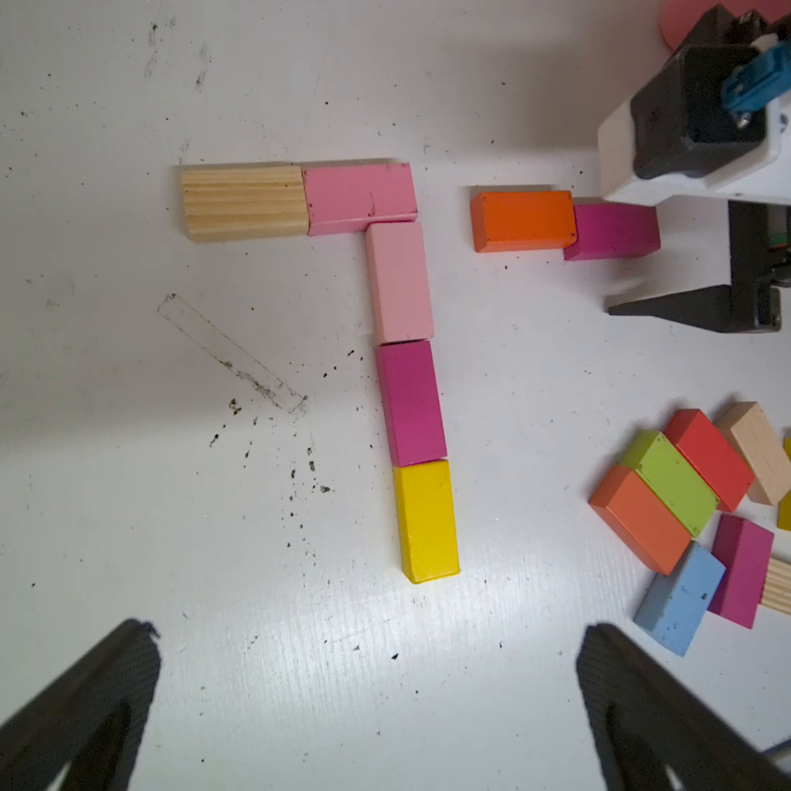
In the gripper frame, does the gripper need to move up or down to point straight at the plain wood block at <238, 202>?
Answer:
Up.
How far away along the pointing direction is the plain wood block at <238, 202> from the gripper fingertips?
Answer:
175 millimeters.
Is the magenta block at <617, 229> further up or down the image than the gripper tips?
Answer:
Up.
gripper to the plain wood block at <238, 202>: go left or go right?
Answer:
Left.
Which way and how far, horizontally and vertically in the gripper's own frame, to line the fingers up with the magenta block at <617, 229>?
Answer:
Right 152 millimeters, up 50 millimeters.
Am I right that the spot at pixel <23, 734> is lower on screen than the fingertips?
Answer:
Yes.
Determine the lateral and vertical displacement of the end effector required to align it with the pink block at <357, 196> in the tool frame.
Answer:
Left 7 millimeters, up 70 millimeters.
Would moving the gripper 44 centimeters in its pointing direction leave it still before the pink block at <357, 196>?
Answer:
No.
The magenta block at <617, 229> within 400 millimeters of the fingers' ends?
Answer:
Yes.
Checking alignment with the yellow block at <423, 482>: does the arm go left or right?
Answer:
Right.
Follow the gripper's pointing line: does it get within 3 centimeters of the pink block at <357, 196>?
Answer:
No.
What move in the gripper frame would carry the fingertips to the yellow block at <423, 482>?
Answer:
Right 28 millimeters, down 58 millimeters, forward 128 millimeters.
